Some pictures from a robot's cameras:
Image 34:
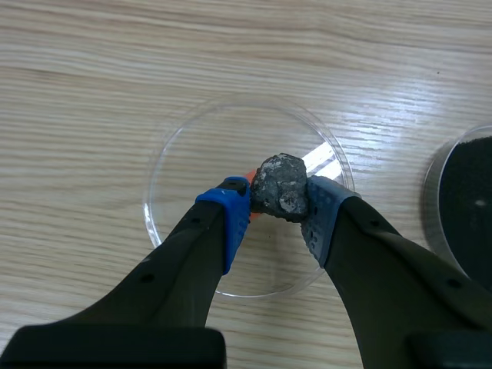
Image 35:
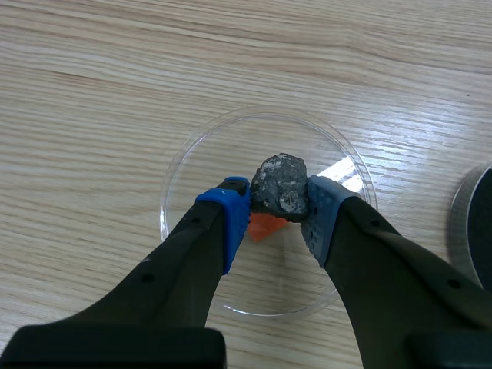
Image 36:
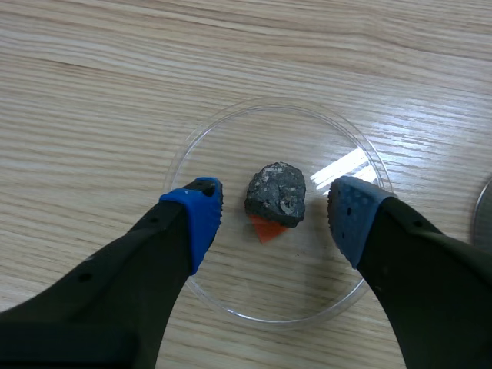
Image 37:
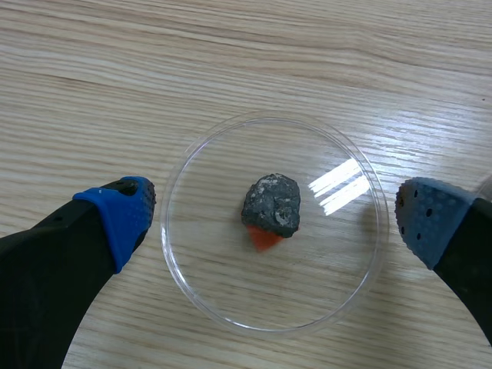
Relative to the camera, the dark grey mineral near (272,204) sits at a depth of 12.0 cm.
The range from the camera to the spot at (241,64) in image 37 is 15.1 cm.
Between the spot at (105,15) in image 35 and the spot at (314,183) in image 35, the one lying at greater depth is the spot at (105,15) in image 35.
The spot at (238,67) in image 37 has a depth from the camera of 15.1 cm.
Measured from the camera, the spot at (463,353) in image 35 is 4.7 cm away.
